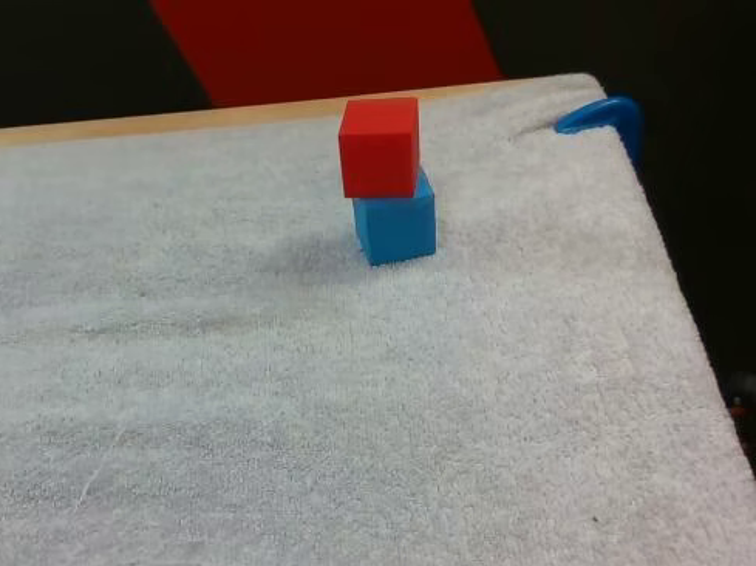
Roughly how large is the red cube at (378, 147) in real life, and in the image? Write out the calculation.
True size: about 5.3 cm
Edge pixels: (378, 99), (378, 197)
Size in pixels = 197 - 99 = 98 px
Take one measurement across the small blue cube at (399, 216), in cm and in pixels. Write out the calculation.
True size: about 4.8 cm
Edge pixels: (355, 227), (435, 208)
Size in pixels = sqrt((435 - 355)^2 + (227 - 208)^2) = 82 px
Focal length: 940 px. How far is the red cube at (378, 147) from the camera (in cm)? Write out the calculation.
Distance = focal length * true size / size in pixels = 940 * 5.3 / 98 = 50.8 cm
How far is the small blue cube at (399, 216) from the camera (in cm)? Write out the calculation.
Distance = focal length * true size / size in pixels = 940 * 4.8 / 82 = 55.0 cm
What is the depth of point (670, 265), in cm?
51.4
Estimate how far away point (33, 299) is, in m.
0.56
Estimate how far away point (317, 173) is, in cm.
62.9
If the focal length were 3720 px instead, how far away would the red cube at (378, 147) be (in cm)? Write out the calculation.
Distance = focal length * true size / size in pixels = 3720 * 5.3 / 98 = 201.2 cm
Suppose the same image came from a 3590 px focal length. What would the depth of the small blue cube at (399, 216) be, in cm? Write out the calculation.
Distance = focal length * true size / size in pixels = 3590 * 4.8 / 82 = 210.1 cm
